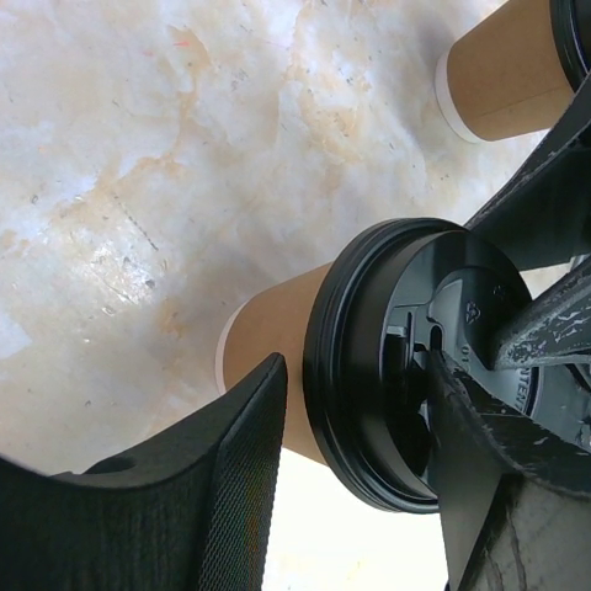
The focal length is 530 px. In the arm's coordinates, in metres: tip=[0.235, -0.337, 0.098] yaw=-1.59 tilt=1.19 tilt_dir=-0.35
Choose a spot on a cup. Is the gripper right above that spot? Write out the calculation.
Cup: pixel (501, 80)
Spot straight below the gripper: (355, 364)
Error right in the picture ≈ 0.132 m
Error up in the picture ≈ 0.165 m
Picture right, in the arm's axes = (cos(yaw), sin(yaw)) = (cos(-1.59), sin(-1.59)) = (-0.019, -1.000)
Picture up, in the arm's axes = (-sin(yaw), cos(yaw)) = (1.000, -0.019)
Move = error right * picture right + error up * picture up = 0.132 * (-0.019, -1.000) + 0.165 * (1.000, -0.019) = (0.162, -0.135) m
New position = tip + move = (0.235, -0.337) + (0.162, -0.135) = (0.397, -0.472) m
Length of the move = sqrt(0.162^2 + (-0.135)^2) = 0.211 m
Lined up (within 0.02 m)? 0.211 >= 0.02, so no
